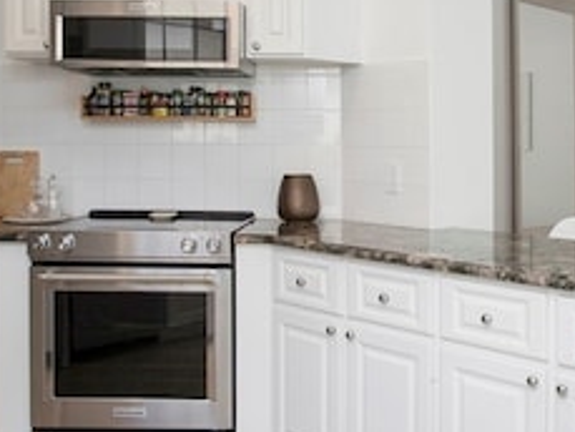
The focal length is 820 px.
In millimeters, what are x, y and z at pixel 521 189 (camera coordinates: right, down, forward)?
(1261, -139, 4296)

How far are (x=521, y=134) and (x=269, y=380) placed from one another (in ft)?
6.77

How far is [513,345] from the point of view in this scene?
2177 mm

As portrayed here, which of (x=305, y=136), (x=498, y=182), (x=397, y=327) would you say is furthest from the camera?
(x=498, y=182)

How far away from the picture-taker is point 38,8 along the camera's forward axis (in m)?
3.42

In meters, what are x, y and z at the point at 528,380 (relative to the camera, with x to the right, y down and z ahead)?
(0.64, 0.43, 2.14)

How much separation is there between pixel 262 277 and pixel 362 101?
2.97 ft

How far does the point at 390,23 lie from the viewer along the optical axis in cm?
328

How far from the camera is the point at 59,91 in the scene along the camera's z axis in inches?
150

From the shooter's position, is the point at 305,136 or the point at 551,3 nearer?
the point at 305,136

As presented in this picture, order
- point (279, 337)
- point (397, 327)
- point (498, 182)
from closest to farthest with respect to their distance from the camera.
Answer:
1. point (397, 327)
2. point (279, 337)
3. point (498, 182)

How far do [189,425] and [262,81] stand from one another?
4.76 feet

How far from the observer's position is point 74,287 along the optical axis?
311 centimetres

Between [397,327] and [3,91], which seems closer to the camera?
[397,327]

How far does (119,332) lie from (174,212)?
0.71m

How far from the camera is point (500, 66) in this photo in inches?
168

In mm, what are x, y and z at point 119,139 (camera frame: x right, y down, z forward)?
(-733, -350, 3785)

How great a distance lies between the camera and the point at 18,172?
383cm

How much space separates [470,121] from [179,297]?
134cm

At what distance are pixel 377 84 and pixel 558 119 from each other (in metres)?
1.78

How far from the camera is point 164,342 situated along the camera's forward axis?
122 inches

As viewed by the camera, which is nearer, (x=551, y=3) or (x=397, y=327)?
(x=397, y=327)

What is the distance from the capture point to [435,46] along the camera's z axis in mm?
3155
